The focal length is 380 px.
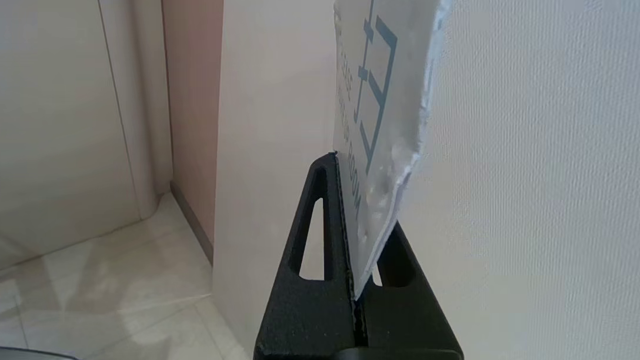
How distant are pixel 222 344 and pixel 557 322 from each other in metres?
0.690

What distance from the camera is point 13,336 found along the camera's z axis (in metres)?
0.694

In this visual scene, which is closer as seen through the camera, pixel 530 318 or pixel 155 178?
pixel 530 318

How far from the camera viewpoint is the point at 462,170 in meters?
0.216

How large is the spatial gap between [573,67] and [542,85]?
0.013 meters

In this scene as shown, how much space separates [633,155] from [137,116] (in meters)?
0.777

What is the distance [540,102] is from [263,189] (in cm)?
30.6

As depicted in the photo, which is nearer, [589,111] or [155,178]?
[589,111]

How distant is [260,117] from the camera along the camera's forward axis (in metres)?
0.381

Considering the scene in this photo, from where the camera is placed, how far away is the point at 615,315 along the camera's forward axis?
17.8 centimetres

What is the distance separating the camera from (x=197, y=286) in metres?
0.825

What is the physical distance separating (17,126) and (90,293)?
1.241 feet

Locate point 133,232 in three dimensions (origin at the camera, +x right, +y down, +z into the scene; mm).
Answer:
(-449, 127, 888)

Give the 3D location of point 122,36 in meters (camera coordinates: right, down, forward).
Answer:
(-0.333, -0.242, 0.624)

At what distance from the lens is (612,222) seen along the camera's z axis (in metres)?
0.167

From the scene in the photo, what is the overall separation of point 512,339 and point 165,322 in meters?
0.720

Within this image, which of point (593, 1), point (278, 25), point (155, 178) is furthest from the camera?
point (155, 178)

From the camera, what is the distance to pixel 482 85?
190 millimetres

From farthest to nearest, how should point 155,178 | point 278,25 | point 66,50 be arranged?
point 155,178 > point 66,50 > point 278,25

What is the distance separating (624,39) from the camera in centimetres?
14.4

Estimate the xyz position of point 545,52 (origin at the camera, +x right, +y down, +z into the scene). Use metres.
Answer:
(0.095, -0.054, 0.165)

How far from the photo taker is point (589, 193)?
6.67 inches

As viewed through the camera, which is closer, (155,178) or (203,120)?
(203,120)
